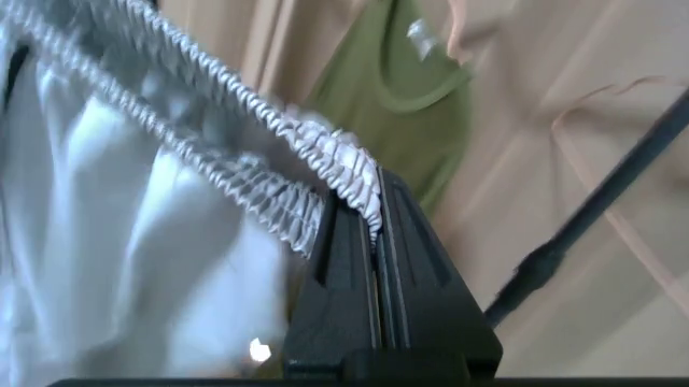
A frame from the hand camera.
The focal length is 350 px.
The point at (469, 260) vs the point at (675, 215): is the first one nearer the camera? nope
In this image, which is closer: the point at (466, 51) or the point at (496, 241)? point at (466, 51)
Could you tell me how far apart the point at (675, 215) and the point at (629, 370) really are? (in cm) 31.4
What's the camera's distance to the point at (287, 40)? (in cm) 60.8
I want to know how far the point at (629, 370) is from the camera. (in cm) 61.2
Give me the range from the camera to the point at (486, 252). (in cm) 62.4
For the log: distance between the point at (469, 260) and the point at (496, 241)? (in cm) 6.3
